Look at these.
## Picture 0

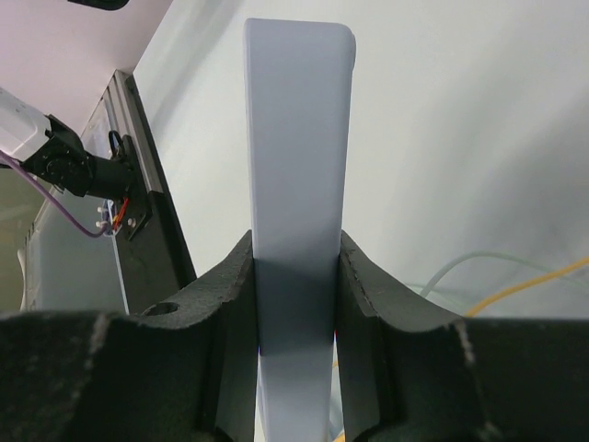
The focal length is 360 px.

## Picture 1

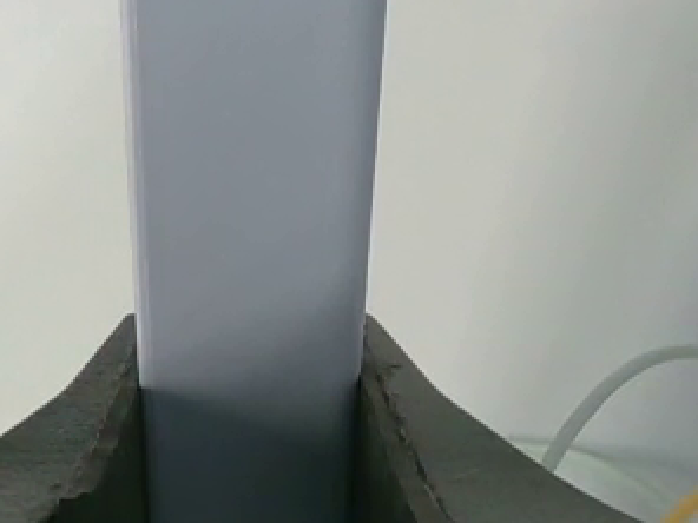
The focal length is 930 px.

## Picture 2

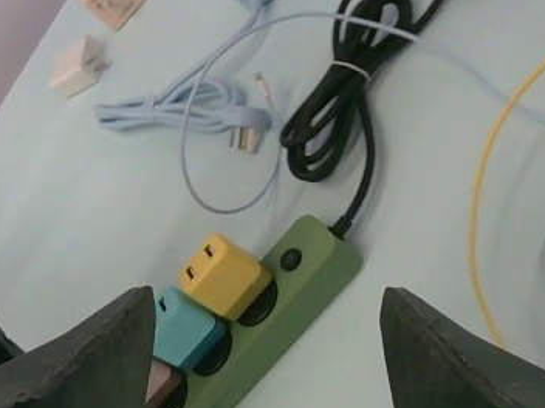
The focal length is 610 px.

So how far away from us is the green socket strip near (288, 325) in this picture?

That's 0.395 m.

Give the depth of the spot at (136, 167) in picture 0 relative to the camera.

About 0.591 m.

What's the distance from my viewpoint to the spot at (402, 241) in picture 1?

It's 0.338 m away.

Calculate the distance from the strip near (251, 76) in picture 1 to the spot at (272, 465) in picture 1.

Straight line: 0.052 m.

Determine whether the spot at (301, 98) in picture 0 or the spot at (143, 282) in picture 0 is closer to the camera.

The spot at (301, 98) in picture 0, it seems.

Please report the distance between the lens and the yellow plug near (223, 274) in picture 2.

0.369 m or so.

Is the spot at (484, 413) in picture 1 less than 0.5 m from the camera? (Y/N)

Y

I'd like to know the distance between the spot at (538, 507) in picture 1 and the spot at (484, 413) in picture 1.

It's about 0.226 m.

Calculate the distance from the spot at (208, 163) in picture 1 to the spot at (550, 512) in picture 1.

approx 0.055 m

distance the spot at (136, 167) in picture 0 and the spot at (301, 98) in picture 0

Best guess: 0.573 m.

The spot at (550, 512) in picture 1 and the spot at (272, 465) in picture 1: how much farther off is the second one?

0.043 m.

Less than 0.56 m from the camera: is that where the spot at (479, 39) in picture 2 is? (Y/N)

Y

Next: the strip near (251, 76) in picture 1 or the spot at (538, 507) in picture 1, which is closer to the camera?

The spot at (538, 507) in picture 1 is closer.

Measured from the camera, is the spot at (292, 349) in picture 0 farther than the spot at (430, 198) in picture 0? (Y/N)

N

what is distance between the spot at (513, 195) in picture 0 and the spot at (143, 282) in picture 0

Somewhere around 0.477 m.

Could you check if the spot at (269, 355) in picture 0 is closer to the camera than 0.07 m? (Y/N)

N

